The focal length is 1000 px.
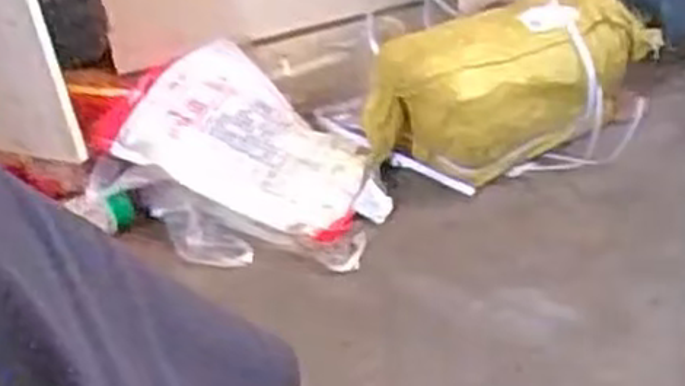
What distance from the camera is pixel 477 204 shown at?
1.367 metres

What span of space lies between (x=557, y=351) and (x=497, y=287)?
0.126 metres

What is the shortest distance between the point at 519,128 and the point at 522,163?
2.31 inches

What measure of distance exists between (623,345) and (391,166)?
421 millimetres

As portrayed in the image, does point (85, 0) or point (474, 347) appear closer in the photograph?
point (474, 347)

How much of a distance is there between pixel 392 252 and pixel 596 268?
26.5 centimetres

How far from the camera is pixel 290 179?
1.334m

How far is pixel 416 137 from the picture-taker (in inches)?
54.19

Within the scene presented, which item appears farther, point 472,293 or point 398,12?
point 398,12

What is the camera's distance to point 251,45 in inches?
57.37

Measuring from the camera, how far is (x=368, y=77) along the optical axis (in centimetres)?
151.9

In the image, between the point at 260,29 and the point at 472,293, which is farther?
the point at 260,29

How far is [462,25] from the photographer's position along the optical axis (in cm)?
136.0

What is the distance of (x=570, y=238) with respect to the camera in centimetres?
131.6

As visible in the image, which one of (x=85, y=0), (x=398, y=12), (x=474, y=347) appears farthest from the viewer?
(x=398, y=12)

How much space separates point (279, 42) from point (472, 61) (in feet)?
0.983

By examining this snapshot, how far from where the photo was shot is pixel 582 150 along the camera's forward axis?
1.433 meters

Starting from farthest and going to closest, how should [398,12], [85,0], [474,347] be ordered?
1. [398,12]
2. [85,0]
3. [474,347]

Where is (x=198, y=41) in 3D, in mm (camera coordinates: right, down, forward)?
(-187, -204, 1419)

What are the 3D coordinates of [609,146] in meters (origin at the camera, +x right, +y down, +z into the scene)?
(0.386, -0.068, 1.420)

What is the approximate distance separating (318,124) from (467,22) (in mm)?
270

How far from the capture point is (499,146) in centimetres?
136.4

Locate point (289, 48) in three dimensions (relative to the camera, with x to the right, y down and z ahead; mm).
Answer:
(-71, -205, 1473)
